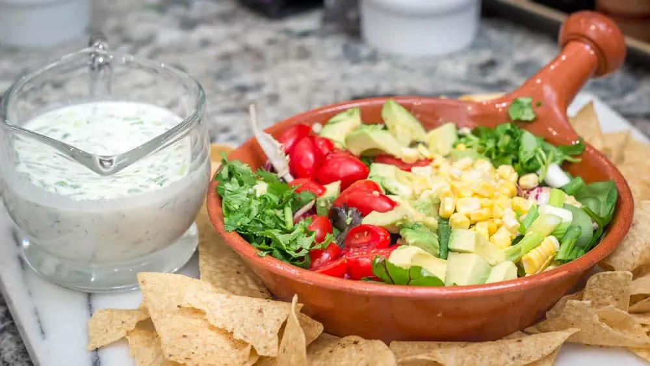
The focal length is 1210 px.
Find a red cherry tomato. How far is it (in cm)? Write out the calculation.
Position in the image: (400, 162)
Edge pixels: (374, 159), (428, 165)
Span in the image = sqrt((428 - 374)**2 + (165 - 159)**2) = 54 px
Actual span ~ 3.3 cm
Depth = focal length * actual span / span in the image = 1210 * 3.3 / 54 = 73.9 cm
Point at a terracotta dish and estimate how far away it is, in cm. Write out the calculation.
Position in the image: (461, 301)
Edge pixels: (314, 318), (623, 57)
Span in the image = sqrt((623 - 314)**2 + (318 - 57)**2) = 404 px
Actual span ~ 21.2 cm
Depth = focal length * actual span / span in the image = 1210 * 21.2 / 404 = 63.5 cm
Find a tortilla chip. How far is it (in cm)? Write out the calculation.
Position in the image: (244, 318)
Edge pixels: (182, 297), (301, 331)
Span in the image = sqrt((301 - 182)**2 + (331 - 297)**2) = 124 px
Actual span ~ 6.4 cm
Depth = focal length * actual span / span in the image = 1210 * 6.4 / 124 = 62.5 cm
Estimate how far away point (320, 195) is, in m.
0.699
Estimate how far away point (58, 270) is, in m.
0.702
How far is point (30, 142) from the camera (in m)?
0.650
